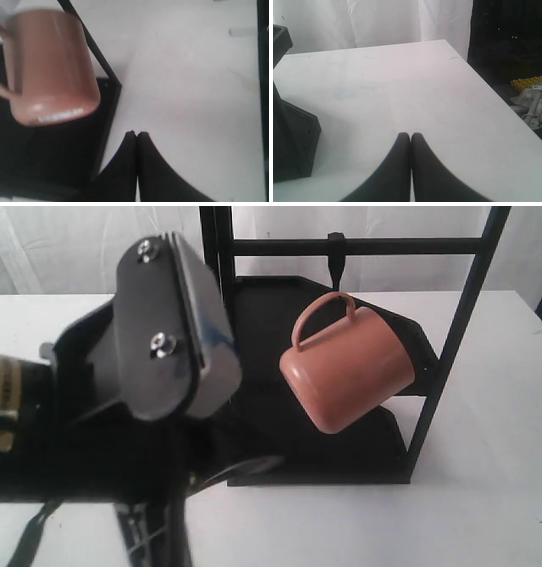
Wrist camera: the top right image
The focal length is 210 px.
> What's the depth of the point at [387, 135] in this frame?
The depth at the point at [387, 135] is 35.6cm.
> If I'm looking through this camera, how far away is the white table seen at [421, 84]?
In camera coordinates, the white table seen at [421, 84] has a depth of 48.9cm.
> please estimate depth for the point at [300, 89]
The distance from the camera to the point at [300, 89] is 49.4cm.
